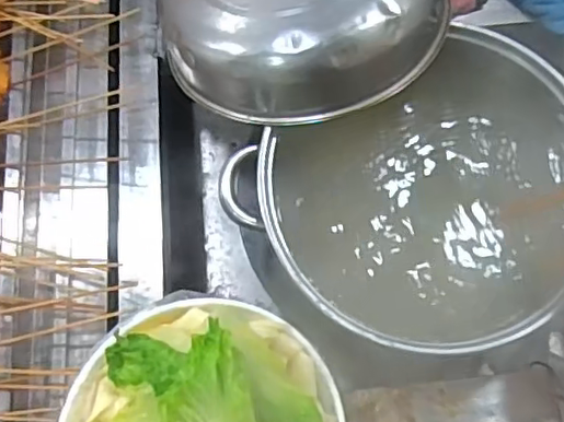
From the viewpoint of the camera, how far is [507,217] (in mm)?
568

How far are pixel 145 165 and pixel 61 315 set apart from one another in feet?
0.480

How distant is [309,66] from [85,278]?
266 millimetres

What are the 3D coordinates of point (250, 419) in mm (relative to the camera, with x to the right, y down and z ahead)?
(-19, 128, 432)

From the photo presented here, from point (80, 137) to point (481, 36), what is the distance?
0.371m

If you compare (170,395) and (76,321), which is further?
(76,321)

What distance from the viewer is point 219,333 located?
43.3 cm

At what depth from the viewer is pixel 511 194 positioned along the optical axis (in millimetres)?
569

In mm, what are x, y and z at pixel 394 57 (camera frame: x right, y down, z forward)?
(86, -118, 495)

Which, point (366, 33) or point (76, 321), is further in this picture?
point (76, 321)

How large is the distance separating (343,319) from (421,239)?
146 millimetres

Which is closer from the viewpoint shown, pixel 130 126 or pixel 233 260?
pixel 130 126

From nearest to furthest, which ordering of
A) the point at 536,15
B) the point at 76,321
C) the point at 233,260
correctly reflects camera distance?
1. the point at 76,321
2. the point at 536,15
3. the point at 233,260

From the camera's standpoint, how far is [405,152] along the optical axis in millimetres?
608

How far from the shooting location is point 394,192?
60.8 cm

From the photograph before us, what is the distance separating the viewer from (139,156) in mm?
616

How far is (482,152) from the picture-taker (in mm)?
584

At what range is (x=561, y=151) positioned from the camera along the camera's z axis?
550mm

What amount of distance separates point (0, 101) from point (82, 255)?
0.168 metres

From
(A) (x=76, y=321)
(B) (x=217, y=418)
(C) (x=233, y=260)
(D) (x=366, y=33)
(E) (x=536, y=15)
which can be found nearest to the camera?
(B) (x=217, y=418)

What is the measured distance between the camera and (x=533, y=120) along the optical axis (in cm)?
56.1

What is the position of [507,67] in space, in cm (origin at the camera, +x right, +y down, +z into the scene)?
(19.7, -12.6, 56.5)

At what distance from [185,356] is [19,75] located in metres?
0.350
